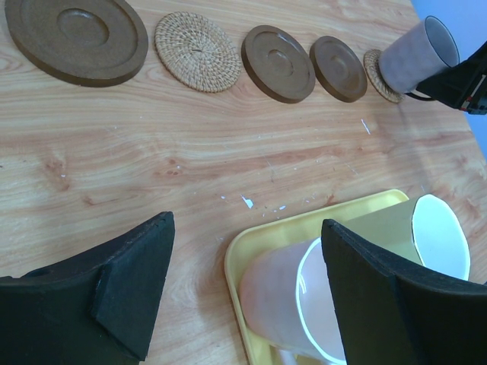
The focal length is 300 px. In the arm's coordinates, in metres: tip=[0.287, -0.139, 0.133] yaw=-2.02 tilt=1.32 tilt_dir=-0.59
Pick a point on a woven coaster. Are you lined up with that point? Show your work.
Woven coaster: pixel (195, 49)
Going straight down, the gripper lands at: (177, 257)
Offset right in the image ≈ -0.011 m (measured parallel to the ground, though from here the point appears right of the landing spot)
Offset up in the image ≈ 0.219 m
Image right, in the arm's axes = (cos(yaw), sin(yaw)) = (cos(-2.02), sin(-2.02)) = (-0.434, -0.901)
Image up, in the arm's axes = (-sin(yaw), cos(yaw)) = (0.901, -0.434)
Move = offset right × image right + offset up × image up = -0.011 × (-0.434, -0.901) + 0.219 × (0.901, -0.434) = (0.202, -0.085) m
Target = tip + move = (0.287, -0.139) + (0.202, -0.085) = (0.489, -0.224) m
Length of the move = √(0.202² + (-0.085)²) = 0.219 m
Lined up (within 0.02 m)? 0.219 ≥ 0.02, so no
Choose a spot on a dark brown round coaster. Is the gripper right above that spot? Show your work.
Dark brown round coaster: pixel (87, 42)
Going straight down, the gripper lands at: (177, 257)
Offset right in the image ≈ -0.108 m
Offset up in the image ≈ 0.174 m
Image right, in the arm's axes = (cos(yaw), sin(yaw)) = (cos(-2.02), sin(-2.02)) = (-0.434, -0.901)
Image up, in the arm's axes = (-sin(yaw), cos(yaw)) = (0.901, -0.434)
Move = offset right × image right + offset up × image up = -0.108 × (-0.434, -0.901) + 0.174 × (0.901, -0.434) = (0.204, 0.022) m
Target = tip + move = (0.287, -0.139) + (0.204, 0.022) = (0.491, -0.117) m
Length of the move = √(0.204² + 0.022²) = 0.205 m
Lined up (within 0.02 m)? 0.205 ≥ 0.02, so no
